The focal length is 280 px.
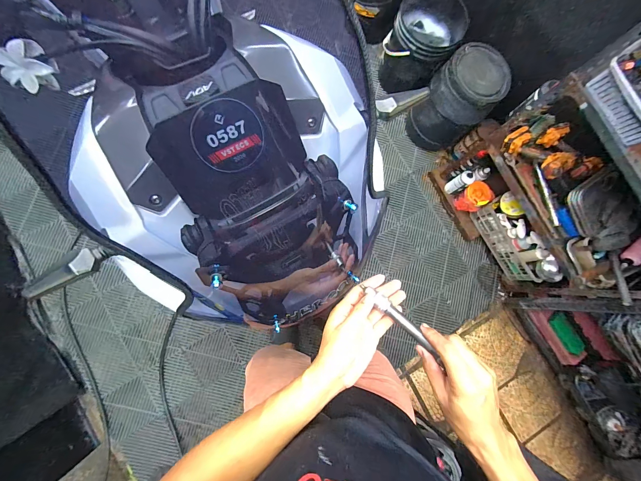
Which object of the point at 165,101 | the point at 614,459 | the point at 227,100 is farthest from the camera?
the point at 614,459

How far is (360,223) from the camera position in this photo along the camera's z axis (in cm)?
53.0

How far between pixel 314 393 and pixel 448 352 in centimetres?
17.2

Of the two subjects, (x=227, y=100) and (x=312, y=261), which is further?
(x=312, y=261)

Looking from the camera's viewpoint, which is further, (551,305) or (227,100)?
(551,305)

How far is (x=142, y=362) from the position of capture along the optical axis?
121.9cm

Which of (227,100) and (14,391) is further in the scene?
(14,391)

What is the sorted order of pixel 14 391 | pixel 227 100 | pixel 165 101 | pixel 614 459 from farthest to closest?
1. pixel 614 459
2. pixel 14 391
3. pixel 165 101
4. pixel 227 100

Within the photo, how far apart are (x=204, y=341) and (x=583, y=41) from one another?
1935 millimetres

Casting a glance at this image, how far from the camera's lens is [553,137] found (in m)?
1.079

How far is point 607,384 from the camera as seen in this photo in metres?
1.155

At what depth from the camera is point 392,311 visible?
380 mm

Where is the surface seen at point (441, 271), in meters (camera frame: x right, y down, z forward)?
(0.608, 0.155, 1.412)

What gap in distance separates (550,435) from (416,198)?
50.92 inches

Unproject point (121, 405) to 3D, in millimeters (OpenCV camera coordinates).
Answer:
(-841, 696, 1187)

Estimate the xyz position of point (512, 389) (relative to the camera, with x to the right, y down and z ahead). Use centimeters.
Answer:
(92.4, 71.8, 135.6)

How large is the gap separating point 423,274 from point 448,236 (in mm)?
240

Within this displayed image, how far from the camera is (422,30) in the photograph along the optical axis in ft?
4.495

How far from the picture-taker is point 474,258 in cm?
143.2

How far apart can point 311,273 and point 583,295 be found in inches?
49.37

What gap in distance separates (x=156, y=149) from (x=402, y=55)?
1.381 meters

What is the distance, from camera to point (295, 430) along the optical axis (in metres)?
0.354

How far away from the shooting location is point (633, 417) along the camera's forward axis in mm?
1094
